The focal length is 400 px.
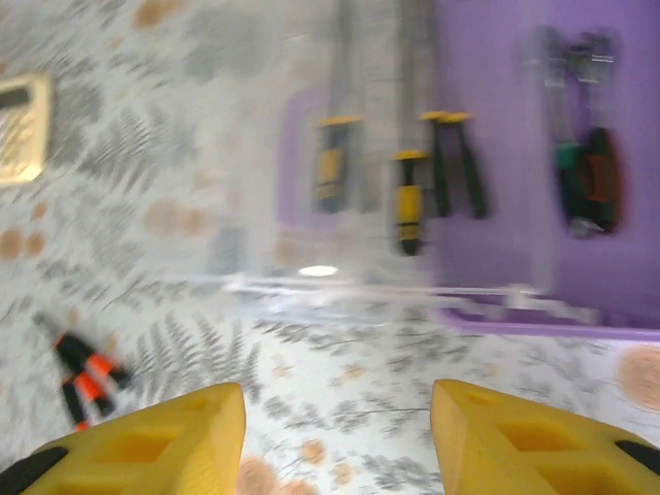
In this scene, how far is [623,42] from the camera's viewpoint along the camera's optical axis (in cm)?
28.1

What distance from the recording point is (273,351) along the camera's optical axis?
1.090 feet

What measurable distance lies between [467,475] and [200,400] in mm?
53

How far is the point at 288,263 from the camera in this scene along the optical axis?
1.116 ft

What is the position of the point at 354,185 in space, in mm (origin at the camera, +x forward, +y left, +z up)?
(332, -17, 51)

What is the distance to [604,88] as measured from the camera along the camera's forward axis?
0.280 meters

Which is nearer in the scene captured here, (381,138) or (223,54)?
(381,138)

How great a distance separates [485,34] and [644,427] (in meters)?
0.297

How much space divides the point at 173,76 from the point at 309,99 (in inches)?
6.39

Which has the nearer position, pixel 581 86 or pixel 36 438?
pixel 581 86

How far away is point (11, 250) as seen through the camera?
45.4 cm

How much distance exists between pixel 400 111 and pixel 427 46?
0.059 metres

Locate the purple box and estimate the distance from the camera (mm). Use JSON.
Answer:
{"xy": [536, 156], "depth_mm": 289}

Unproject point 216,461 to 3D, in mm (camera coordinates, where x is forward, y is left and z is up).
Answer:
(73, 21, -39)

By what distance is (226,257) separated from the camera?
361mm

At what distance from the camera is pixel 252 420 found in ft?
1.079

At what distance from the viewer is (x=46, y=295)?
0.426 meters

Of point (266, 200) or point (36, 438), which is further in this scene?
point (36, 438)
